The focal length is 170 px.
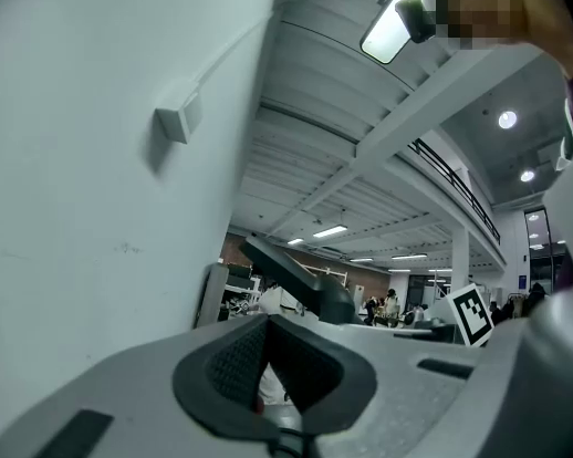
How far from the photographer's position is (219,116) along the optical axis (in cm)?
49.6

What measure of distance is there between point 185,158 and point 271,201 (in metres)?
3.151

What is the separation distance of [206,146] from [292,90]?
47.34 inches

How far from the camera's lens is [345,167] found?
1.997 meters

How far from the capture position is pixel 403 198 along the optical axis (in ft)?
7.408

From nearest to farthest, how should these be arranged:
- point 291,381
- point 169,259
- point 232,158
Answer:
point 291,381, point 169,259, point 232,158

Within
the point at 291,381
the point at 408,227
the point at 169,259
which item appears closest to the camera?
the point at 291,381

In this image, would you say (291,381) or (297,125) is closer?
(291,381)

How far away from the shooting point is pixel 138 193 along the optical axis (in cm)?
21.8

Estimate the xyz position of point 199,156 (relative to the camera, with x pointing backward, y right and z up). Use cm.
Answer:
(-45.1, -26.2, 22.7)

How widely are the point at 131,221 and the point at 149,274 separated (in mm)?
170

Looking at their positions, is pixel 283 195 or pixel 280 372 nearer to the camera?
pixel 280 372

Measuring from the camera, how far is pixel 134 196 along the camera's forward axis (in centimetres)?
20.8

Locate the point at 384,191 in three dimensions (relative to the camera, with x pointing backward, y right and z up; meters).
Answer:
(-2.338, 1.474, 0.560)

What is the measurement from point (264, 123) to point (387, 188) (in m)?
1.787

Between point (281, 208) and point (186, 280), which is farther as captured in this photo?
point (281, 208)

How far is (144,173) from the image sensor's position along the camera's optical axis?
0.219 meters

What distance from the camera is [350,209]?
3.112 metres

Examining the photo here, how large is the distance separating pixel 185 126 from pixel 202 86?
168mm

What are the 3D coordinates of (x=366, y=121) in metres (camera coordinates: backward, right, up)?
(-1.347, 0.756, 0.997)

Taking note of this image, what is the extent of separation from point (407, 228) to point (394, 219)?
1.028ft

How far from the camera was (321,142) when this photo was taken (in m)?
1.540

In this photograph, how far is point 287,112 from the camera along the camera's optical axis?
1436 millimetres
